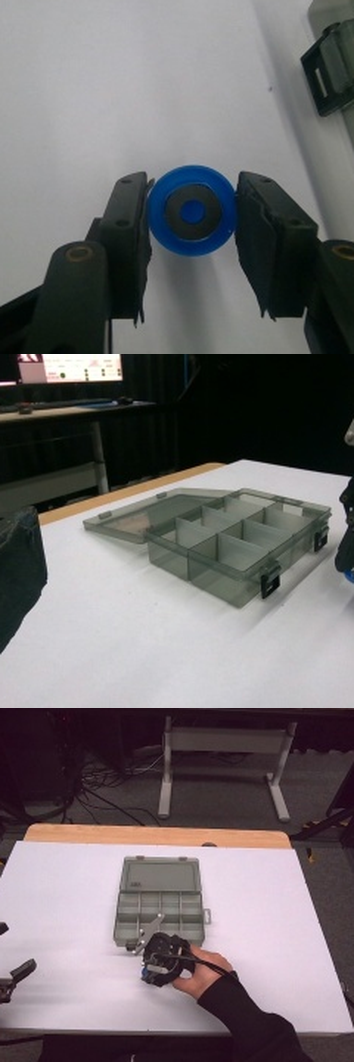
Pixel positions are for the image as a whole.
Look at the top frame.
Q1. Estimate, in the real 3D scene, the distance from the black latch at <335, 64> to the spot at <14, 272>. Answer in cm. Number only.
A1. 14.4

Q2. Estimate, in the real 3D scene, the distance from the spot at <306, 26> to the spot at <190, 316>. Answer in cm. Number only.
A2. 13.4

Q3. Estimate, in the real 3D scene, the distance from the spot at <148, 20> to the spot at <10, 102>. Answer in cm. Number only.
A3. 7.1

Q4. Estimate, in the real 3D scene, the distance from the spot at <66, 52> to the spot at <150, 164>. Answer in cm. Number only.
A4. 6.4

